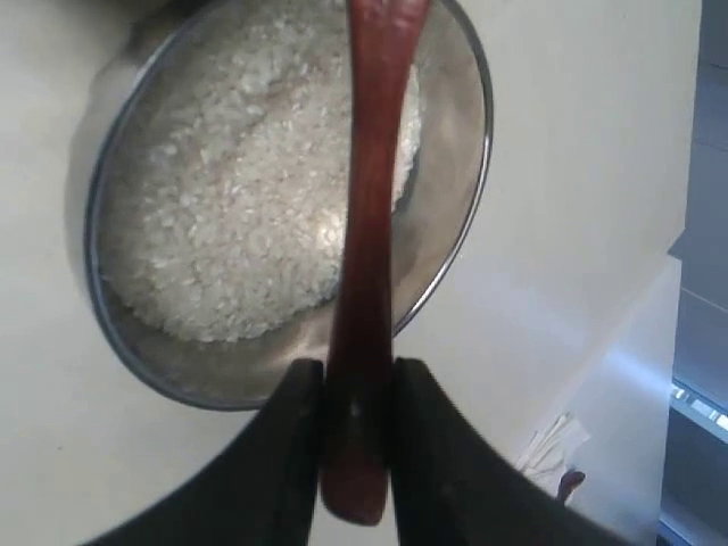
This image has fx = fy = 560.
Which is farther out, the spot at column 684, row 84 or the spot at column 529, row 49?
the spot at column 684, row 84
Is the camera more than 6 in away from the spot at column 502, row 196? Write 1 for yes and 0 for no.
1
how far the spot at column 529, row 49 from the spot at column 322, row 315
7.3 in
